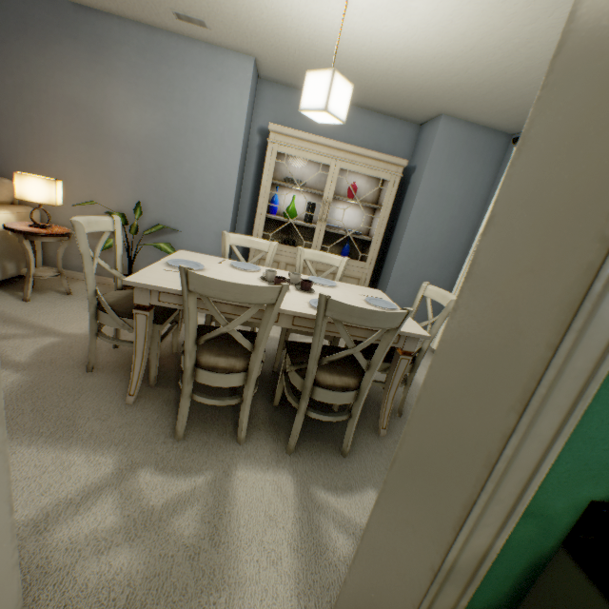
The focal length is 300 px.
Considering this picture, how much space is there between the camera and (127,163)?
3061 mm

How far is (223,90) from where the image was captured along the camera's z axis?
9.60 ft

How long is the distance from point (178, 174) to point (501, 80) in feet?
9.56

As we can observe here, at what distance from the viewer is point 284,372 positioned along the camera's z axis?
1980mm

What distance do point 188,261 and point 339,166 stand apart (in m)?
2.01

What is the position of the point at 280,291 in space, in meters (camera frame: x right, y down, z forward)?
(-0.11, -0.06, 1.38)

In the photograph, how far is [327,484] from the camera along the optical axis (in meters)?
1.59

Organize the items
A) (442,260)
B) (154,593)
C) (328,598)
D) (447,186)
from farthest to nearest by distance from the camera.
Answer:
1. (442,260)
2. (447,186)
3. (328,598)
4. (154,593)

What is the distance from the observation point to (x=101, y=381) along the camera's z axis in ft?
6.36

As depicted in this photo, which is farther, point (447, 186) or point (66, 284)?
point (447, 186)

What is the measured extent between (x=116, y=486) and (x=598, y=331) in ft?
5.60

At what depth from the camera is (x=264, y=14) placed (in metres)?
2.14

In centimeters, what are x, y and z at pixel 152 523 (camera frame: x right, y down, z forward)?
(-61, 88, 123)

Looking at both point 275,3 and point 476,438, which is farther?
point 275,3

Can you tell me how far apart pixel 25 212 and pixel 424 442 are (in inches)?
150

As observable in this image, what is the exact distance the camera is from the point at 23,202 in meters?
3.10

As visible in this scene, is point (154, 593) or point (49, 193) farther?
point (49, 193)

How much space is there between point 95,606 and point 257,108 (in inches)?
159

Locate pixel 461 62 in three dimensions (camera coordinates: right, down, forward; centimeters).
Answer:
(111, -171, 216)

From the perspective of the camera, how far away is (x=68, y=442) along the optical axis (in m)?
1.49

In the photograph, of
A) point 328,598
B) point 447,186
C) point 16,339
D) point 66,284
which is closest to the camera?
point 328,598

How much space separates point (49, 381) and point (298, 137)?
291 cm

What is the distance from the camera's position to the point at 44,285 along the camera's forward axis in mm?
3043
